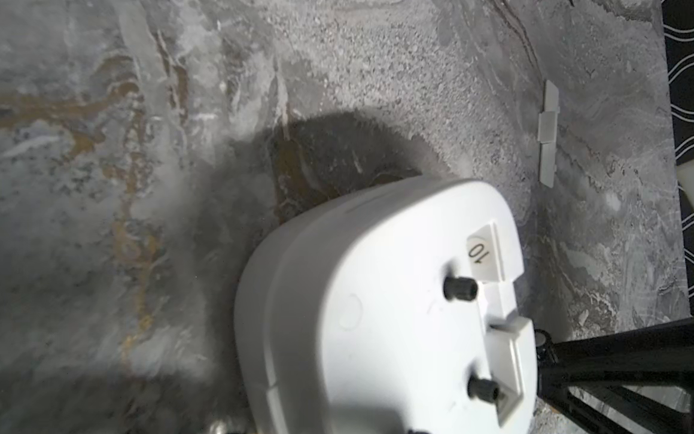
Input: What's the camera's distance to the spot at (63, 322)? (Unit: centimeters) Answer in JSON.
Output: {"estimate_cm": 8.0}
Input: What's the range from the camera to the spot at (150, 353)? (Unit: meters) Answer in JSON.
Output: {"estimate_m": 0.091}
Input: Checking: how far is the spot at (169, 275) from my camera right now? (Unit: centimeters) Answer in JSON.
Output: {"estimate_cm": 9.5}
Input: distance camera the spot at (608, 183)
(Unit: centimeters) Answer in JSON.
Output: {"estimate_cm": 29.7}
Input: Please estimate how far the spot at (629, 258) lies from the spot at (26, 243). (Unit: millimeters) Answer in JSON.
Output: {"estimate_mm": 377}
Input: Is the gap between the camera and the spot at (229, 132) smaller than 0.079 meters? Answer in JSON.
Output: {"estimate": false}
